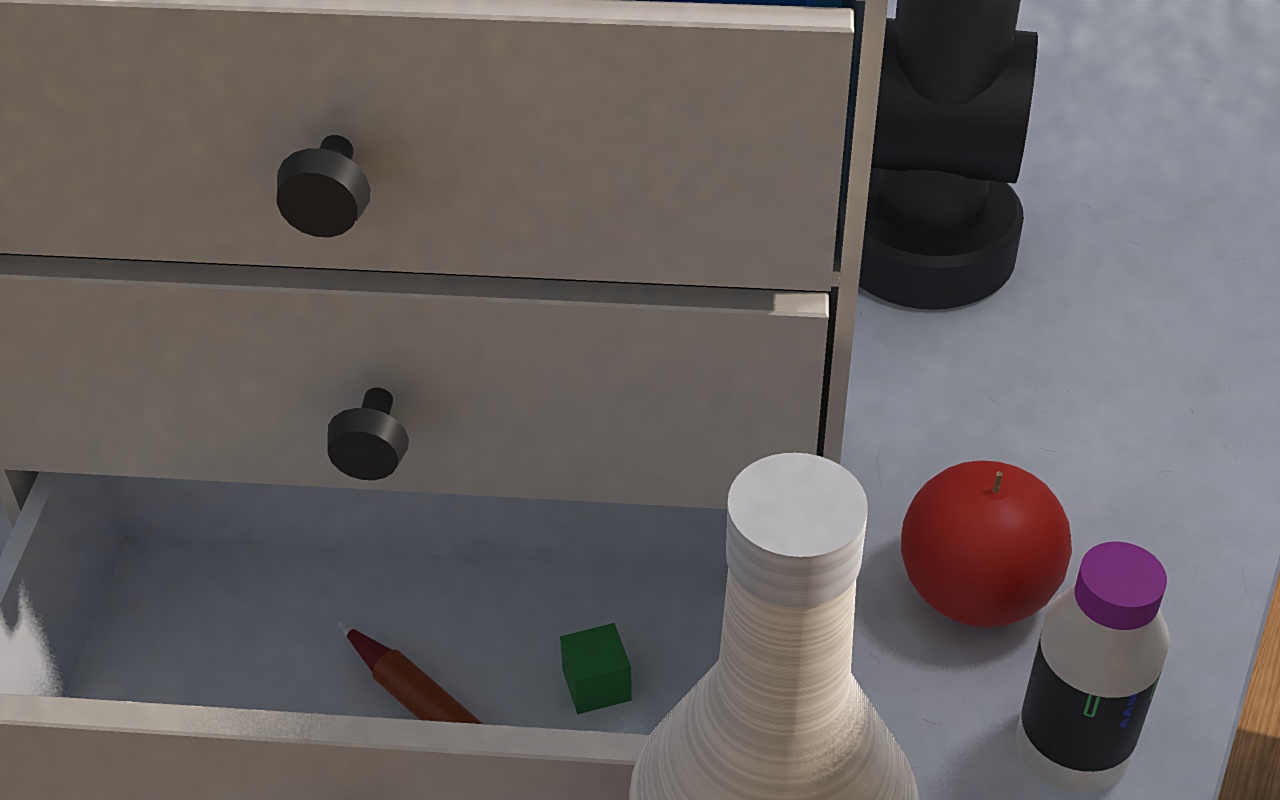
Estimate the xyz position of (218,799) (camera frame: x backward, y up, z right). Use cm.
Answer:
(-58.6, -13.8, -14.6)

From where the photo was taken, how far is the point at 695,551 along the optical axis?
721 millimetres

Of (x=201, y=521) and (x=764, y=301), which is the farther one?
(x=201, y=521)

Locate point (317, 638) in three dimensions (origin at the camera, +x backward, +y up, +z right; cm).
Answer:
(-70.5, -9.9, -13.4)

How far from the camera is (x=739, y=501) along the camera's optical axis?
0.365 metres

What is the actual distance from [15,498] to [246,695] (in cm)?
11.9

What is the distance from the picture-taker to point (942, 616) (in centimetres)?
72.1

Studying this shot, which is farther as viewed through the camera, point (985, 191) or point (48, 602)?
point (985, 191)

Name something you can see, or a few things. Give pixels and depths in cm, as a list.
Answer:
- bottle [1095, 670]: 60.8 cm

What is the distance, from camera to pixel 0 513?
30.28 inches

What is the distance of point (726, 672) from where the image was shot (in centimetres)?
39.7

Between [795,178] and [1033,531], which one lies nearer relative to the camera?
[795,178]

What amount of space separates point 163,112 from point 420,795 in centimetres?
23.9

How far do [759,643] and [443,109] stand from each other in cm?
20.4

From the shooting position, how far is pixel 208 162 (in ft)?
1.712

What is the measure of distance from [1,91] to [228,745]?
22.1cm

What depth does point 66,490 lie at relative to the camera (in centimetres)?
67.7

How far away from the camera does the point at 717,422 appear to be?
583 millimetres
